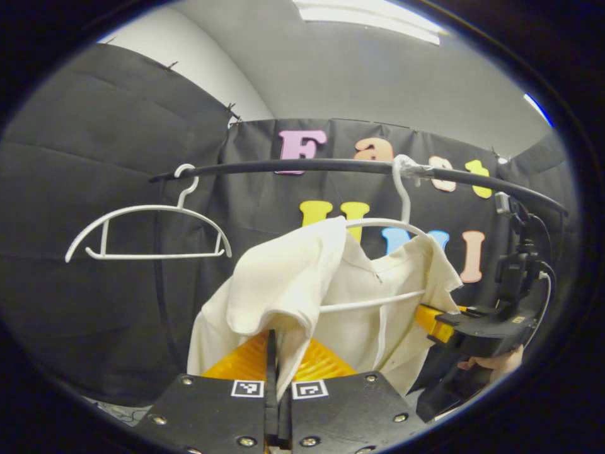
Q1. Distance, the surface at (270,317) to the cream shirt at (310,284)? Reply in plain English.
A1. Measured point to point, the surface at (270,317) and the cream shirt at (310,284) are 36 millimetres apart.

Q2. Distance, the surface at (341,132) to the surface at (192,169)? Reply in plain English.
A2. Measured point to point, the surface at (341,132) and the surface at (192,169) are 1017 millimetres apart.

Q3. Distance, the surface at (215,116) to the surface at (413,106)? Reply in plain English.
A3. Measured point to point, the surface at (215,116) and the surface at (413,106) are 2319 millimetres apart.

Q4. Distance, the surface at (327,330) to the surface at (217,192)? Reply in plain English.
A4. Measured point to point, the surface at (327,330) and the surface at (217,192) are 1028 millimetres apart.

